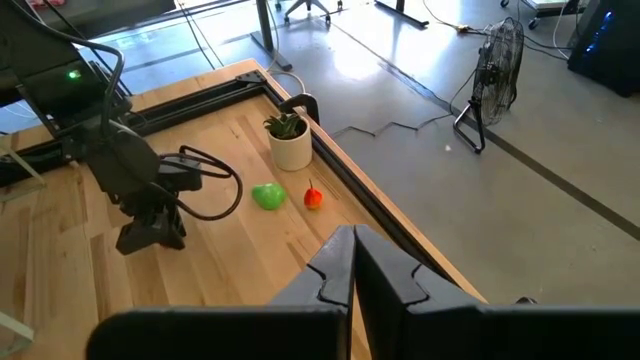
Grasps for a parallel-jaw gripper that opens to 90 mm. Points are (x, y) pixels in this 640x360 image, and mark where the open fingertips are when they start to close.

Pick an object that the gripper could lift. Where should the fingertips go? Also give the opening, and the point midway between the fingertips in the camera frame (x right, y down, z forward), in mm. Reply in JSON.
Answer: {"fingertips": [[298, 205], [328, 201]], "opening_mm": 49, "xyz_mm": [-21, 38, 538]}

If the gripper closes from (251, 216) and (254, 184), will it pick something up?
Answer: No

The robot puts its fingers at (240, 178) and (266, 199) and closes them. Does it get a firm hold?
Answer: No

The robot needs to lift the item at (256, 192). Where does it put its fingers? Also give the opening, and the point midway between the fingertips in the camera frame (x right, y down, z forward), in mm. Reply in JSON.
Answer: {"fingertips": [[252, 207], [286, 186]], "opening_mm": 70, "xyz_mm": [-96, 28, 554]}

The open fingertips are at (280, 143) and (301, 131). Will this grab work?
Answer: No

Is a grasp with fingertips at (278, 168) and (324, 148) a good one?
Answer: No

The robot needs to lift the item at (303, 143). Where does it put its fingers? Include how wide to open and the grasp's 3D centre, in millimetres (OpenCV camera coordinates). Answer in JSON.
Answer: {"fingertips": [[263, 140], [313, 132]], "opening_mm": 90, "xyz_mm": [-67, -77, 578]}

